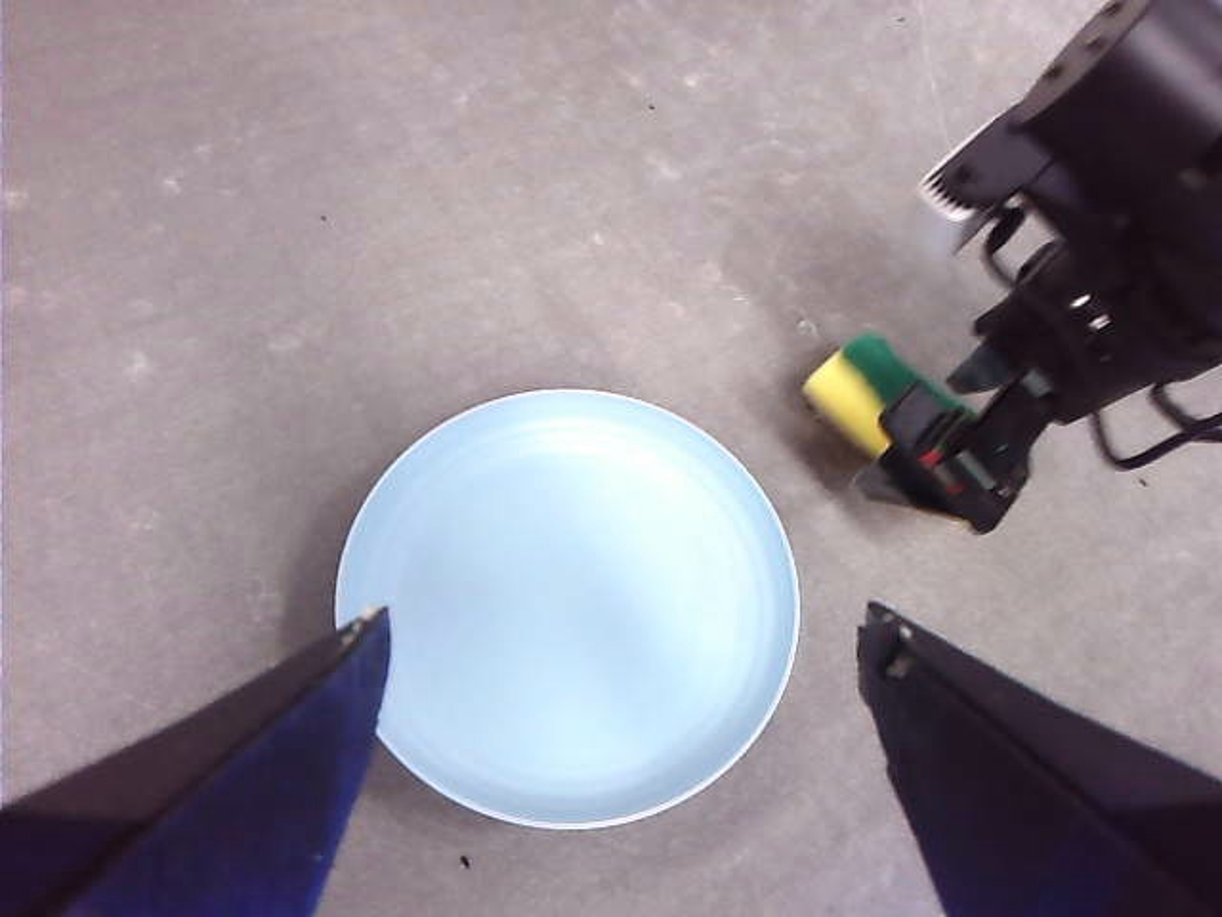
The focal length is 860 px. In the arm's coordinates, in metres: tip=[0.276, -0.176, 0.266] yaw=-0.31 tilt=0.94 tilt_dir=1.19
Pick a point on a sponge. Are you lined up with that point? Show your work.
Sponge: pixel (850, 390)
Where the gripper would land if it went straight down: (570, 876)
Error right in the image ~ 0.131 m
Error up in the image ~ 0.212 m
Image right, in the arm's axes = (cos(yaw), sin(yaw)) = (cos(-0.31), sin(-0.31)) = (0.952, -0.305)
Image up, in the arm's axes = (-sin(yaw), cos(yaw)) = (0.305, 0.952)
Move = error right * image right + error up * image up = 0.131 * (0.952, -0.305) + 0.212 * (0.305, 0.952) = (0.189, 0.162) m
Goal = tip + move = (0.276, -0.176) + (0.189, 0.162) = (0.465, -0.014) m
Distance to move = sqrt(0.189**2 + 0.162**2) = 0.249 m
Lined up (within 0.02 m)? 0.249 >= 0.02, so no
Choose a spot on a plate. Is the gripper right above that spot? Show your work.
Plate: pixel (579, 564)
Where the gripper would land if it went straight down: (570, 876)
Error right in the image ~ 0.000 m
Error up in the image ~ 0.128 m
Image right, in the arm's axes = (cos(yaw), sin(yaw)) = (cos(-0.31), sin(-0.31)) = (0.952, -0.305)
Image up, in the arm's axes = (-sin(yaw), cos(yaw)) = (0.305, 0.952)
Move = error right * image right + error up * image up = 0.000 * (0.952, -0.305) + 0.128 * (0.305, 0.952) = (0.039, 0.122) m
Goal = tip + move = (0.276, -0.176) + (0.039, 0.122) = (0.315, -0.054) m
Distance to move = sqrt(0.039**2 + 0.122**2) = 0.128 m
Lined up (within 0.02 m)? 0.128 >= 0.02, so no
